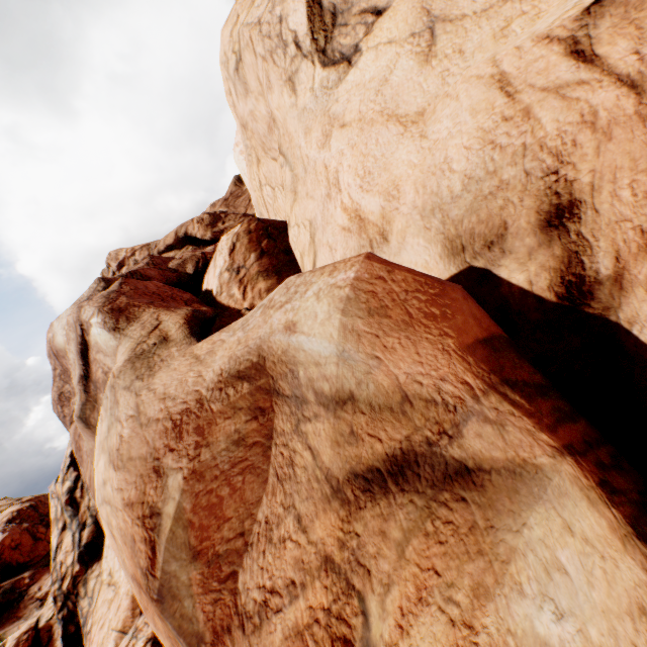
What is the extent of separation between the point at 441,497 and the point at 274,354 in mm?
2390

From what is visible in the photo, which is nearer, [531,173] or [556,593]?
[556,593]

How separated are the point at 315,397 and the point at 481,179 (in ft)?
11.3

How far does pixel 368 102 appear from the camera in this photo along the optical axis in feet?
19.9

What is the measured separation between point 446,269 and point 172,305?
6375 millimetres

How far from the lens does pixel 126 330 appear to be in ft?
23.3

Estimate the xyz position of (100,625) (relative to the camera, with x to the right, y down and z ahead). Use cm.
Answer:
(-743, 1006, 1078)

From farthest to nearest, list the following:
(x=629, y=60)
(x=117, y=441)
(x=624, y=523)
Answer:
(x=117, y=441) > (x=629, y=60) > (x=624, y=523)

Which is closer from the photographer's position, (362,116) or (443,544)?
(443,544)

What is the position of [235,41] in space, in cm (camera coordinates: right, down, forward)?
(-268, -852, 979)

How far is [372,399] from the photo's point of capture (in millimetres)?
3525

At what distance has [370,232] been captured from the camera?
5.42 m

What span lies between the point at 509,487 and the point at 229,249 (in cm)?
815

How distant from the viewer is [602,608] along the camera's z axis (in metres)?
2.45

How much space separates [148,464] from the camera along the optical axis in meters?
4.51

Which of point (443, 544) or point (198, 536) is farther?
point (198, 536)

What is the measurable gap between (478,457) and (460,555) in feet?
3.06

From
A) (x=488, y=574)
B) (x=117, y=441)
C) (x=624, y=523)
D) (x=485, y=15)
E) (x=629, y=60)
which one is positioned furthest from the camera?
(x=485, y=15)

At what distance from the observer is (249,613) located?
3812 mm

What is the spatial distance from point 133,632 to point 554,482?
11.4 metres

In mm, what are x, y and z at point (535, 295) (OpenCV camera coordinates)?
(2345, -308, 3582)

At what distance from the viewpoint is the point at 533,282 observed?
360 centimetres

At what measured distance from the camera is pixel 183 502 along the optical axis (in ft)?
13.9
